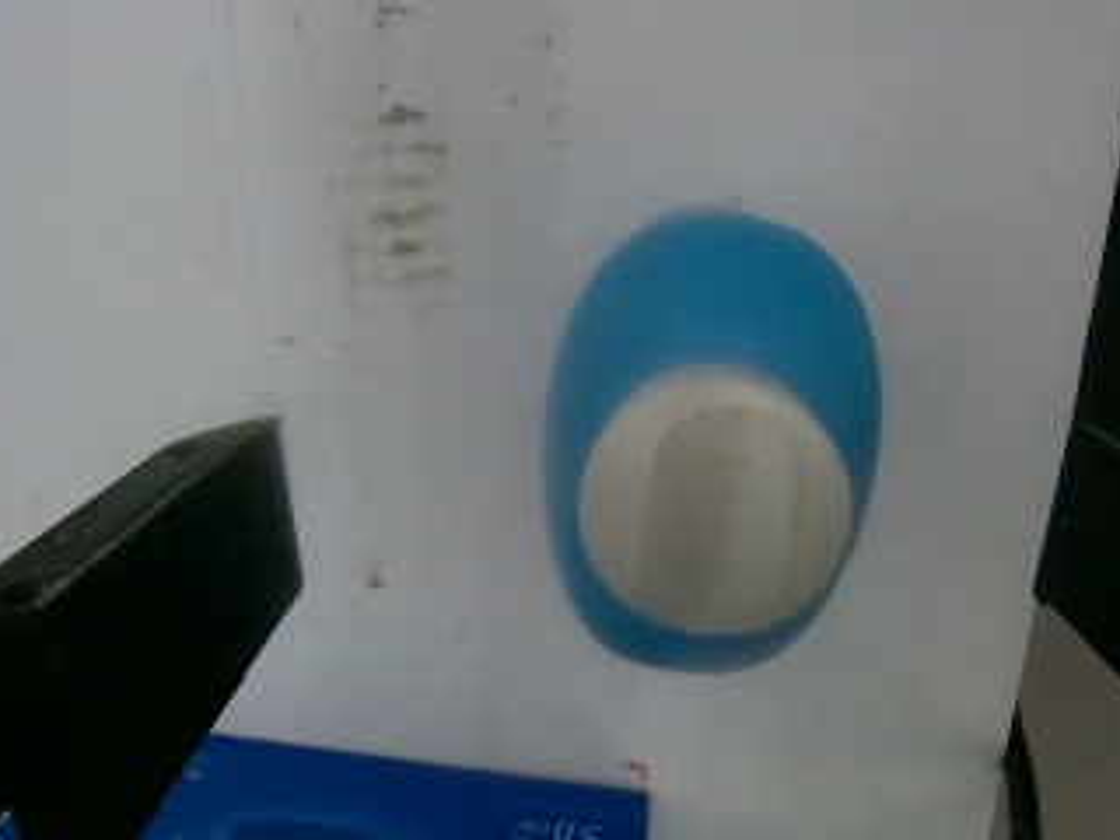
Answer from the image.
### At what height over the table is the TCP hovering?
The tips are 0.165 m up.

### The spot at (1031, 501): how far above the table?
It's 0.000 m up.

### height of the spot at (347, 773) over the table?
It's 0.015 m up.

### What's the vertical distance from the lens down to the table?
The camera is at 0.274 m.

